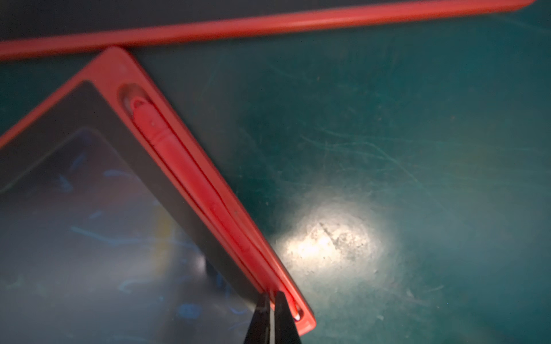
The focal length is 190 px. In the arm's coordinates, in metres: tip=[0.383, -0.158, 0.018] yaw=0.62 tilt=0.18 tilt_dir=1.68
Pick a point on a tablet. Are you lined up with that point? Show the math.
Tablet: at (138, 256)
Going straight down, the gripper lands at: (271, 293)
Offset right in the image ~ -0.057 m
Offset up in the image ~ 0.026 m
Image right, in the arm's axes = (cos(yaw), sin(yaw)) = (cos(0.62), sin(0.62)) = (0.814, 0.581)
Image up, in the arm's axes = (-sin(yaw), cos(yaw)) = (-0.581, 0.814)
Move = offset right * image right + offset up * image up = -0.057 * (0.814, 0.581) + 0.026 * (-0.581, 0.814) = (-0.062, -0.012) m
Target = tip + move = (0.383, -0.158) + (-0.062, -0.012) = (0.321, -0.170) m
Length of the move = sqrt((-0.062)**2 + (-0.012)**2) = 0.063 m
Lined up (within 0.02 m)? 0.063 >= 0.02, so no
